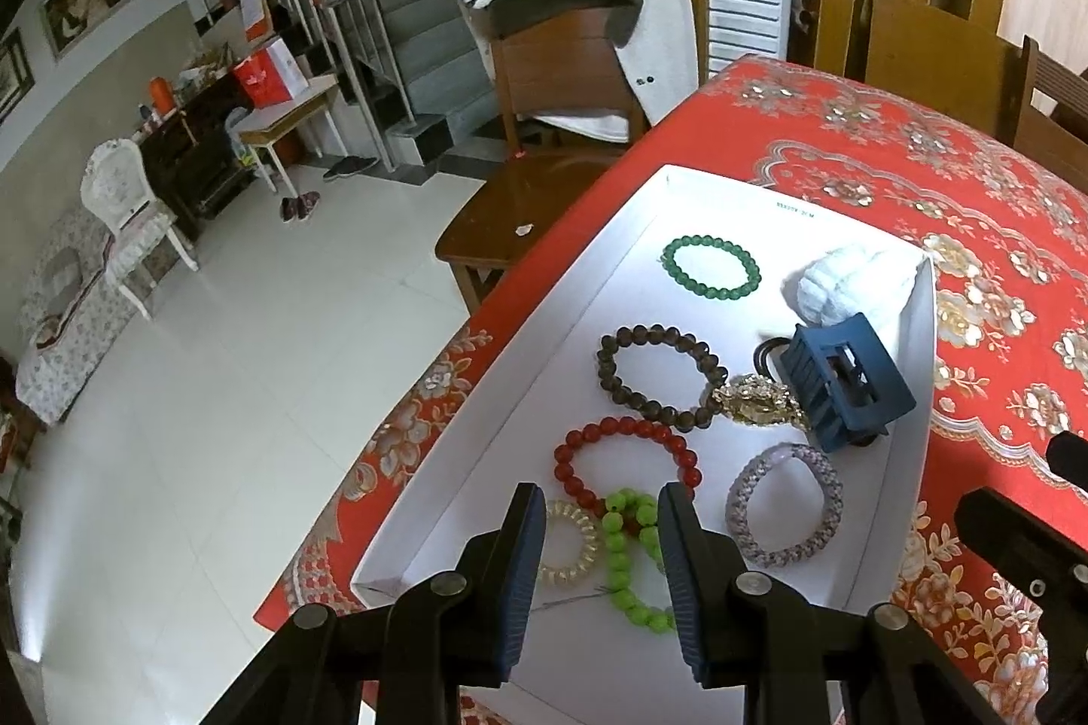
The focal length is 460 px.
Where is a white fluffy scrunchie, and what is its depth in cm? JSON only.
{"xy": [851, 287], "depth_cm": 23.5}
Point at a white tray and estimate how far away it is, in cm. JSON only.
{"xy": [528, 354], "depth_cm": 25.1}
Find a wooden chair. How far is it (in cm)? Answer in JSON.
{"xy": [543, 174], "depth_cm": 100.2}
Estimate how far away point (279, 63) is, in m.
1.505
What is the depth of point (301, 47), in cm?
159.1
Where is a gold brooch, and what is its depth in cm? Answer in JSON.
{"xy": [757, 400], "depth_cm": 22.5}
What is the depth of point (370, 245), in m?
1.600
